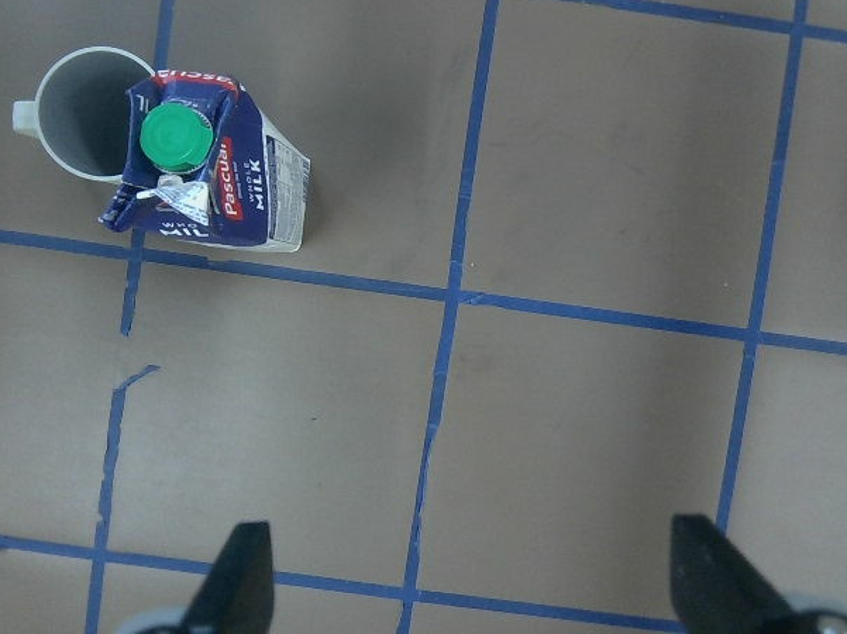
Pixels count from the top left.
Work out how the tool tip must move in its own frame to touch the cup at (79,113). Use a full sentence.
I can touch the cup at (79,113) with my fingertips by moving 24.4 centimetres to the left, 15.6 centimetres up and 29.9 centimetres forward.
